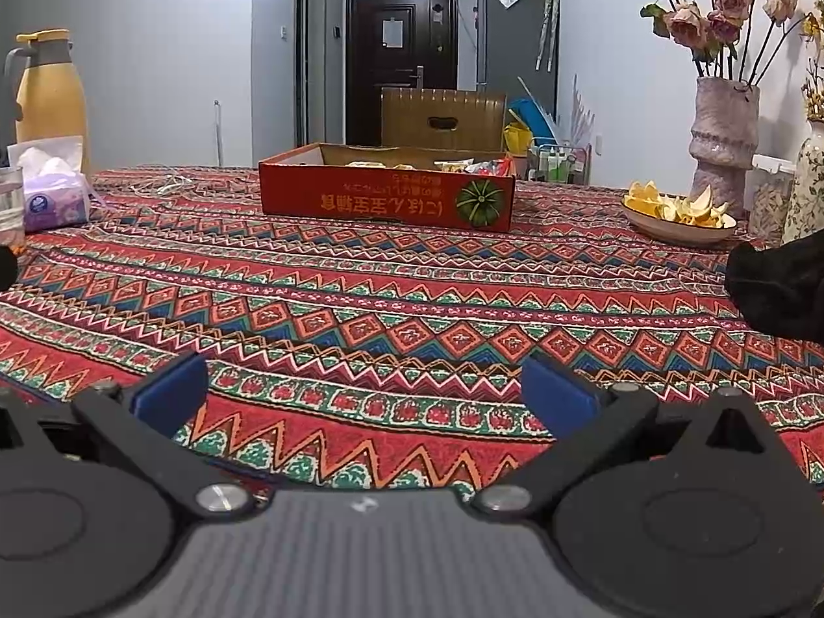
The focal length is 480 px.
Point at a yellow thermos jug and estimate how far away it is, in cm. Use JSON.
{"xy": [45, 86], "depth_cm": 65.5}
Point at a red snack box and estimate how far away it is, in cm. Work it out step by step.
Position in the image: (308, 180)
Edges: (259, 174), (513, 193)
Span in pixels = sqrt((513 - 259)**2 + (193 - 174)**2) = 255 px
Physical span ~ 32.5 cm
Depth = focal length * physical span / span in pixels = 480 * 32.5 / 255 = 61.2 cm
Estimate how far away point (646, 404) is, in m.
0.076
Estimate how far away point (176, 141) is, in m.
3.180
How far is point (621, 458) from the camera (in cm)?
6.9
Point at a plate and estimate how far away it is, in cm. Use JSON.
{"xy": [669, 232], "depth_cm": 51.8}
